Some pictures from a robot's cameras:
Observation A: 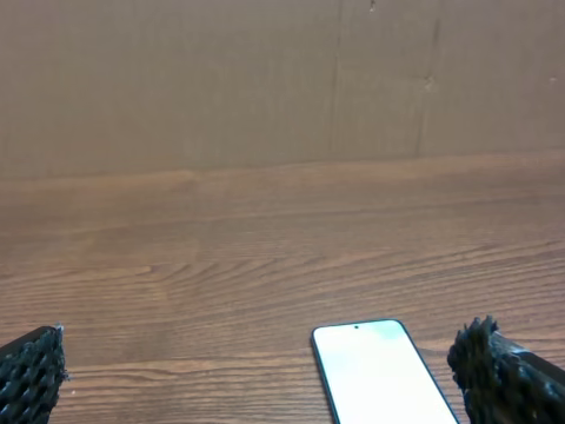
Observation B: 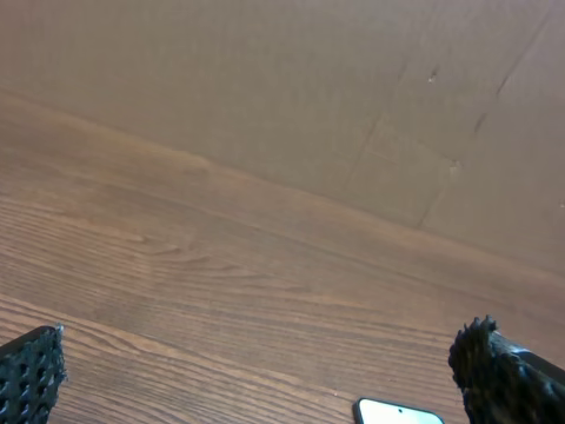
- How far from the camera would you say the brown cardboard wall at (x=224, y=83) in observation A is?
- 558 millimeters
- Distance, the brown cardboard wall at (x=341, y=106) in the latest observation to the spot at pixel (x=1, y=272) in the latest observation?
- 479 millimeters
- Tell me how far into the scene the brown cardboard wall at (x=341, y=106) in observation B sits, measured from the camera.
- 584 millimeters
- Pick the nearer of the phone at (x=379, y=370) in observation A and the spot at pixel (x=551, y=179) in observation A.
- The phone at (x=379, y=370) in observation A
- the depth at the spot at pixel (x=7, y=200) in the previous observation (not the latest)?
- 516 millimeters
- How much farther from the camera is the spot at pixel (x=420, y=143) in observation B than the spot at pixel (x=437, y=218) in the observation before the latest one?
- 132 millimeters
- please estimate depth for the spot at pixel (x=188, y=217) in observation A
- 478 millimeters
